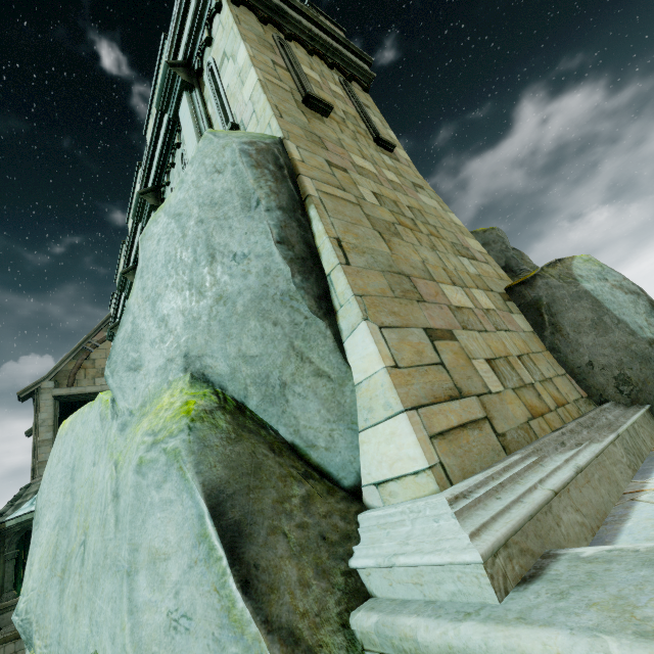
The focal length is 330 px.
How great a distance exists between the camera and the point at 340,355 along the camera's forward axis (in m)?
2.51

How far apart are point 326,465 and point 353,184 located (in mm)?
3279

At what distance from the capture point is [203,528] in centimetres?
175

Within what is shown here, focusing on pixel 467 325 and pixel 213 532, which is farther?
pixel 467 325

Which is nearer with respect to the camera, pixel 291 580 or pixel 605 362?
pixel 291 580

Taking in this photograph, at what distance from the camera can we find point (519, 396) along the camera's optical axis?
3.03m

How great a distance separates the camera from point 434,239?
4.51 meters

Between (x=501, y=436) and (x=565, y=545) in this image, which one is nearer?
(x=565, y=545)

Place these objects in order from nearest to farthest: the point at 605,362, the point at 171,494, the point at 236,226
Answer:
1. the point at 171,494
2. the point at 236,226
3. the point at 605,362

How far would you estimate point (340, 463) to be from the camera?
234 cm

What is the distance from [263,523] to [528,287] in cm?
465

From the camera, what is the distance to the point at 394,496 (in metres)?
2.05

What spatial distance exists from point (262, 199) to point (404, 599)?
3.06 m

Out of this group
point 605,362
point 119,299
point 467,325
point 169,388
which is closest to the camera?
point 169,388

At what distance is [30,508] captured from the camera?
39.9 feet

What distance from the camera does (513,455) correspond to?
7.49 feet

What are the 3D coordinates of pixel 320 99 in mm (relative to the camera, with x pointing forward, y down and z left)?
(4965, -3452, 101)

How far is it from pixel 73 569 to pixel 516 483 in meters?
3.38

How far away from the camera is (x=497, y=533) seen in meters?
1.42

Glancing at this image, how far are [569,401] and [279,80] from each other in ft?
19.1

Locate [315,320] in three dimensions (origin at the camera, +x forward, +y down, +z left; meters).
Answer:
(2.58, -0.05, 0.09)

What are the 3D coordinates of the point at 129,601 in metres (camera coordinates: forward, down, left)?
(1.82, 1.53, 1.10)

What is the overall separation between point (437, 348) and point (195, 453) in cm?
198
